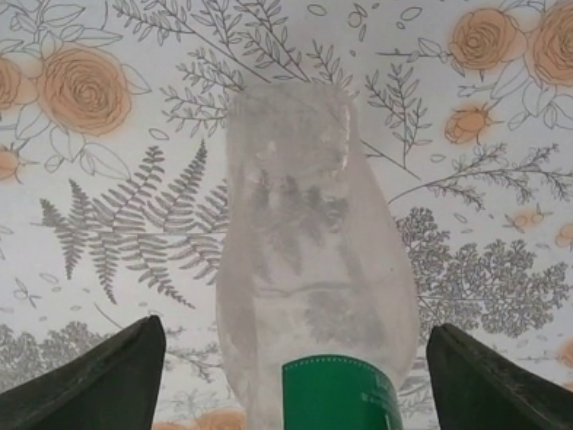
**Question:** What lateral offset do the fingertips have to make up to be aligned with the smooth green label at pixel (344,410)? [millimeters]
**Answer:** 11 right

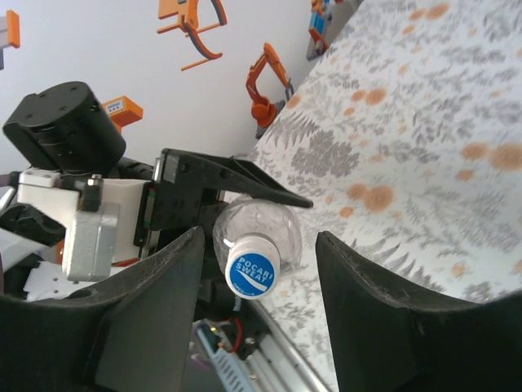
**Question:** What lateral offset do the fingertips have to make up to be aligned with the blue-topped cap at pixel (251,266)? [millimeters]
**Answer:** 4 left

